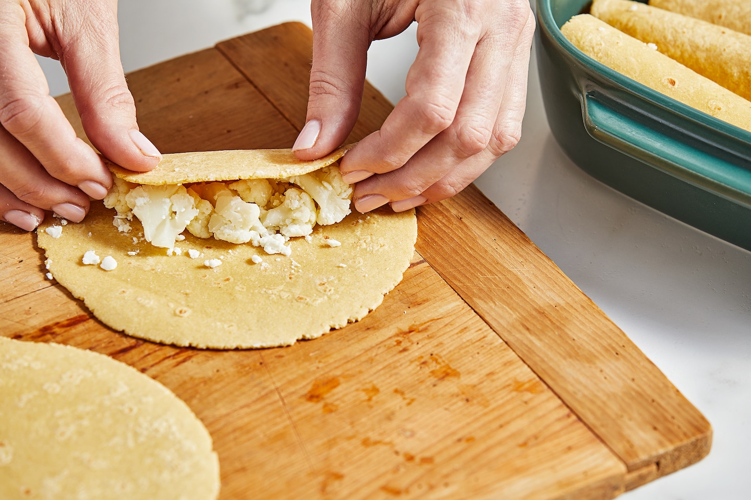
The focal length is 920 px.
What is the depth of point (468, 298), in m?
0.372
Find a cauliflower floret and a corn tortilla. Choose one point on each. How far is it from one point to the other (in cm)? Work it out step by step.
Cauliflower floret: pixel (161, 212), depth ≈ 37.5 cm
Corn tortilla: pixel (235, 282), depth ≈ 37.0 cm
Gap across the image ≈ 4.2 cm
Depth gap = 37.5 - 37.0 = 0.5 cm
Total distance = √(gap across the image² + depth gap²) = √(4.2² + 0.5²) = 4.2 cm
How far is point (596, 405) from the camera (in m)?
0.336
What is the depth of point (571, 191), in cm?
45.8
